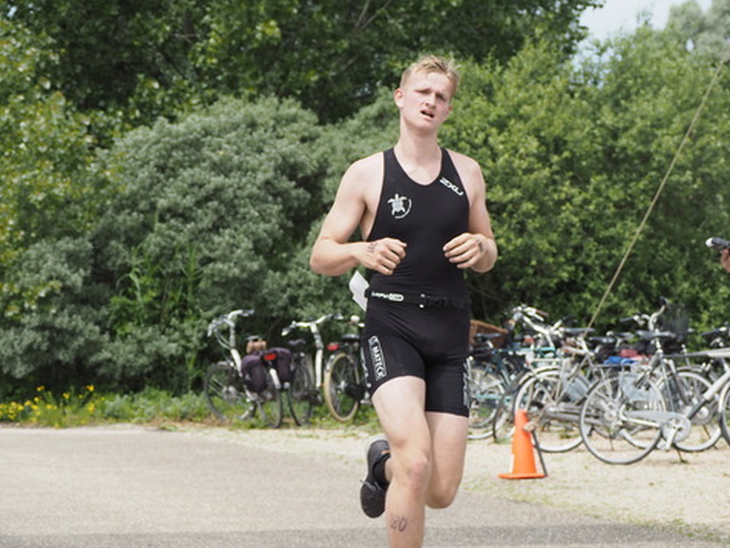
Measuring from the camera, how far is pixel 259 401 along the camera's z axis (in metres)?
17.2

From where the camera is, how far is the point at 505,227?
1933cm

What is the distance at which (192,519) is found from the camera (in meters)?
8.61

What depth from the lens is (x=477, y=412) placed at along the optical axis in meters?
15.3

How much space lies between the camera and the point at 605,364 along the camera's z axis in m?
13.1

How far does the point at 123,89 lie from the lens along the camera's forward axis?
2748 centimetres

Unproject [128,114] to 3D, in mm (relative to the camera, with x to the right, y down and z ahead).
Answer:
(-4128, -2781, 25274)

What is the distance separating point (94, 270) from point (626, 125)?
7.73 meters

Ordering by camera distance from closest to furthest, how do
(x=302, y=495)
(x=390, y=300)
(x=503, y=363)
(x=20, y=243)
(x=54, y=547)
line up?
1. (x=390, y=300)
2. (x=54, y=547)
3. (x=302, y=495)
4. (x=503, y=363)
5. (x=20, y=243)

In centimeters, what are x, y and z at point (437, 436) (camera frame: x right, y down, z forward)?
(26, 57, 509)

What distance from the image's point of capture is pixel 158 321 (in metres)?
19.8

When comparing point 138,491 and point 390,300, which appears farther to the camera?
point 138,491

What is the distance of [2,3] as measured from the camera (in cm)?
2448

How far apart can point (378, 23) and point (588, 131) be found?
23.8ft

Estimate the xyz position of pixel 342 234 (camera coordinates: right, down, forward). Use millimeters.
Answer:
(-80, -143, 5182)

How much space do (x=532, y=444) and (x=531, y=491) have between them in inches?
44.5

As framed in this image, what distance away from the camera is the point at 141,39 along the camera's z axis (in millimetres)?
26238

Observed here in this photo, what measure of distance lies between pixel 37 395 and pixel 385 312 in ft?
50.5

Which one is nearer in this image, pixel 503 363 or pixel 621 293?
pixel 503 363

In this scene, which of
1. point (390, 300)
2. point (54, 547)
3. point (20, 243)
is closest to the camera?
point (390, 300)

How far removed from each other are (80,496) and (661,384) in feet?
17.6

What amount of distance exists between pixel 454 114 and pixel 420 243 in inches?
597

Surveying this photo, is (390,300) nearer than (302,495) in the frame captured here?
Yes
